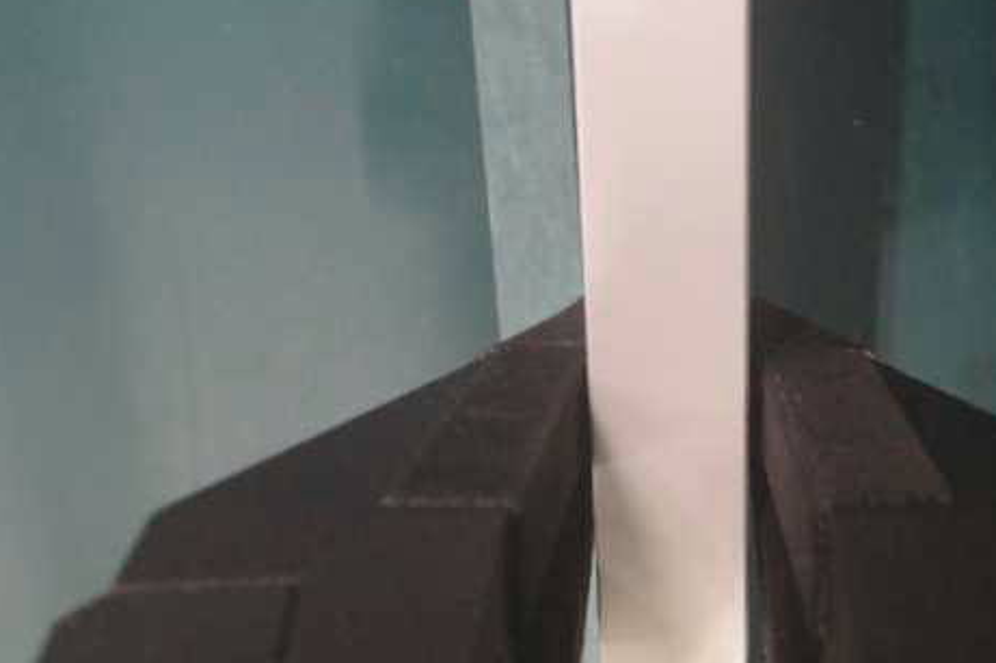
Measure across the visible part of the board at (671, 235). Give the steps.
Physical size ≈ 1.4 cm
Edge pixels: (582, 235), (748, 235)
Apparent size = 748 - 582 = 166 px
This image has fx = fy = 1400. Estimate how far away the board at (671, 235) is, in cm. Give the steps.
Distance = focal length * physical size / apparent size = 1400 * 1.4 / 166 = 11.8 cm
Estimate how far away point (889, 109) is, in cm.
16.7
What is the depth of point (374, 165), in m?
0.173
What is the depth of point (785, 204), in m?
0.173
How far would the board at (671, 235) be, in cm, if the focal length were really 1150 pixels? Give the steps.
Distance = focal length * physical size / apparent size = 1150 * 1.4 / 166 = 9.7 cm
